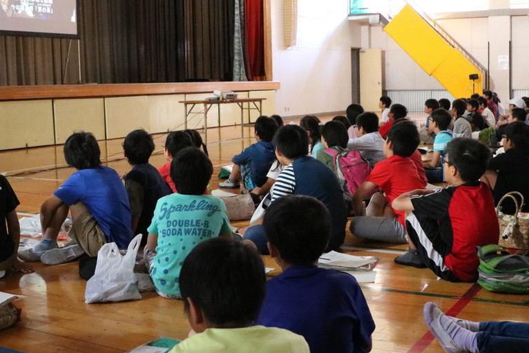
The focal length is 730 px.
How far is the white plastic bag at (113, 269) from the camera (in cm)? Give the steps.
Opposite edges: (113, 242), (113, 302)
True span ≈ 29.2 cm
Span in the image = 302 − 242 = 60 px
Distance = focal length × true span / span in the image = 730 × 29.2 / 60 = 355.3 cm
